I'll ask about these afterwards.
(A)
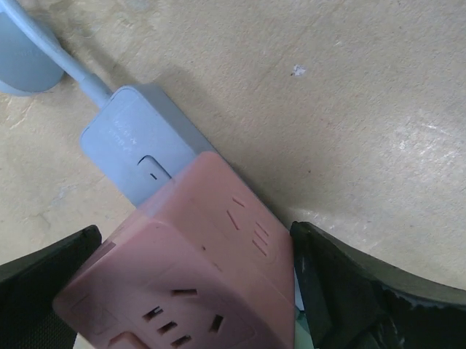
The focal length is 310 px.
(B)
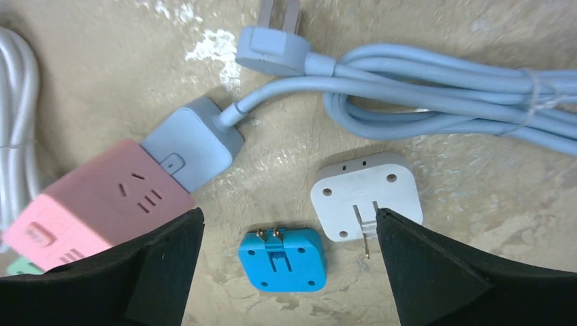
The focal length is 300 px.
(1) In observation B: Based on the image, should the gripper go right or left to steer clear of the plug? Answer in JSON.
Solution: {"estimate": "right"}
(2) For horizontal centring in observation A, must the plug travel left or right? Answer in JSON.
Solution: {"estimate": "right"}
